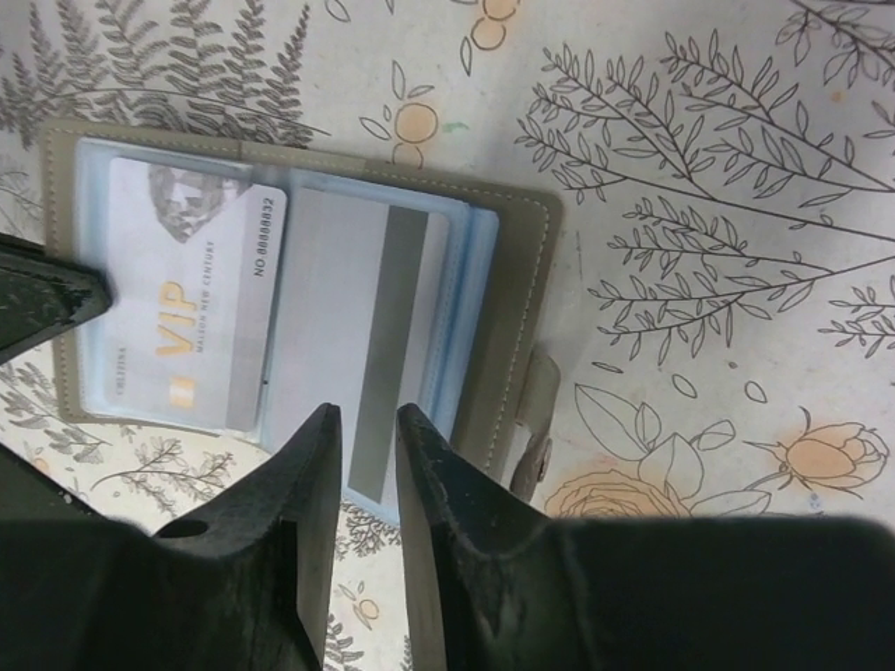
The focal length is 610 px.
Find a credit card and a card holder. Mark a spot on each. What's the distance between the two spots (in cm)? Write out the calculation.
Credit card: at (193, 227), depth: about 18.5 cm
Card holder: at (494, 390), depth: about 17.4 cm
Difference across the image: about 10.2 cm
Depth difference = 18.5 - 17.4 = 1.1 cm
Distance = sqrt(difference across the image^2 + depth difference^2) = sqrt(10.2^2 + 1.1^2) = 10.3 cm
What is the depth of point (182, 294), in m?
0.193
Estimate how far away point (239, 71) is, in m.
0.192
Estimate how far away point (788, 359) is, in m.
0.141
